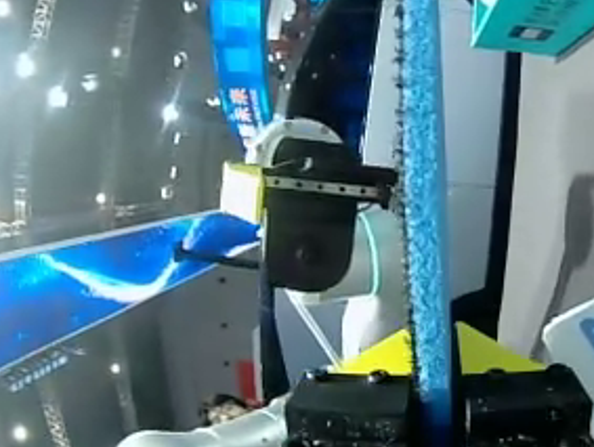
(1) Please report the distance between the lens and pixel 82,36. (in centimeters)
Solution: 478.6 cm
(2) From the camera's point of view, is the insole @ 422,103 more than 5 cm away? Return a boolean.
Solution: true
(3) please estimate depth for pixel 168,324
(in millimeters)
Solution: 7463 mm
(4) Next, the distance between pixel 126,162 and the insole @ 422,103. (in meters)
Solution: 6.509 m
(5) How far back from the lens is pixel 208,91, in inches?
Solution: 283.7 in
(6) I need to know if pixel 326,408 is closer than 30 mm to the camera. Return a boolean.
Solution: false
